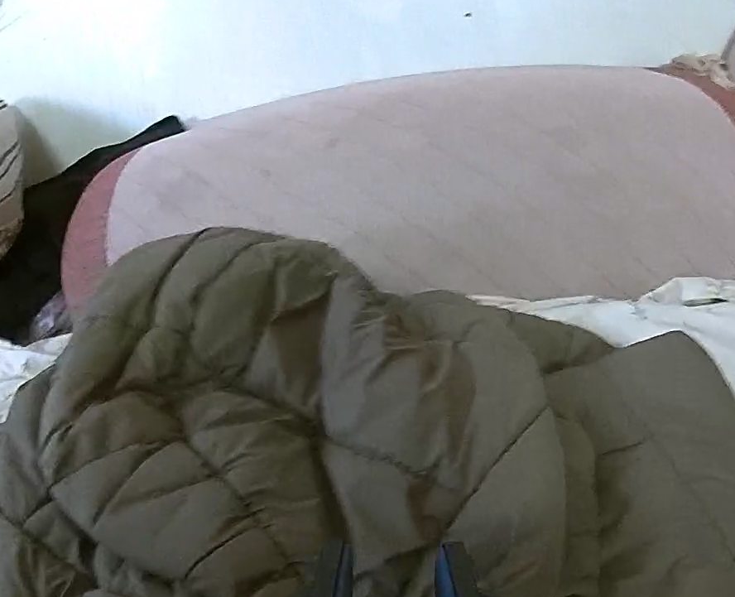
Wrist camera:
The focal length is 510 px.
The distance between the lens and the surface at column 375, row 205 is 42.6 cm.
Looking through the camera, the surface at column 358, row 34 is about 63.2 cm away.
Looking through the camera, the surface at column 132, row 36 is about 62.8 cm away.
The estimated depth of the surface at column 489, row 132 from the camera is 42.8 cm.
Depth-wise, of the surface at column 199, row 59 and the surface at column 324, row 325, the nearer is the surface at column 324, row 325.
Seen from the camera, the surface at column 389, row 123 lies at a depth of 44.5 cm.
Between the surface at column 358, row 34 and the surface at column 375, row 205, the distance is 35.3 cm.
